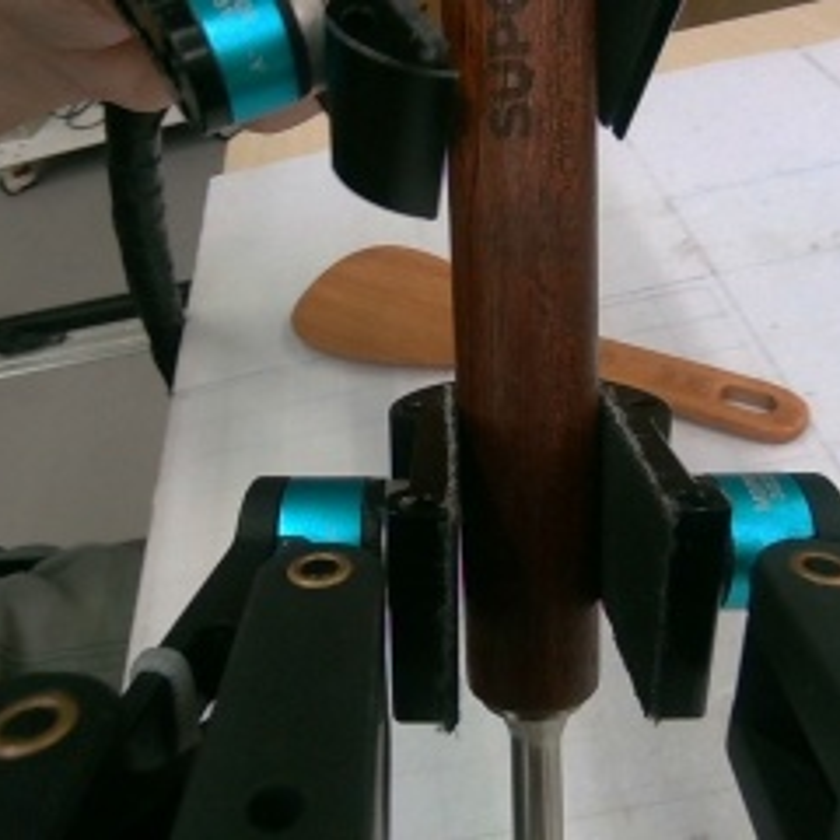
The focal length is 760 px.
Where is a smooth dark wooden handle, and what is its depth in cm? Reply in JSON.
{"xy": [523, 211], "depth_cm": 8.4}
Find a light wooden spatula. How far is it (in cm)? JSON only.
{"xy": [369, 316], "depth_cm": 34.4}
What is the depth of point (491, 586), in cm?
9.3
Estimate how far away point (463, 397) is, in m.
0.093
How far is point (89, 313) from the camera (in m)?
1.482
